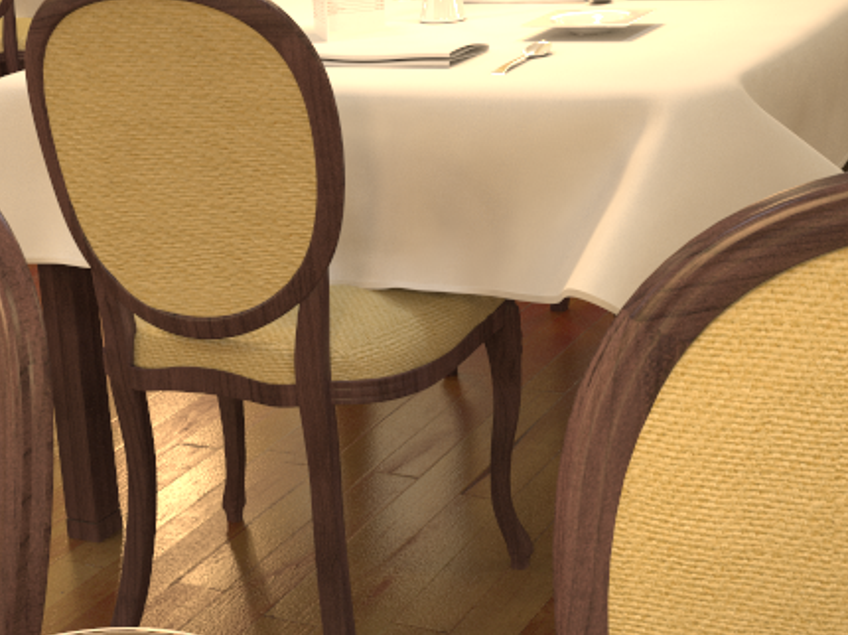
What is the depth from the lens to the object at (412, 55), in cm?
249.9
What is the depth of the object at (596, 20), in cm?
256.7
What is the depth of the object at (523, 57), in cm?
236.5
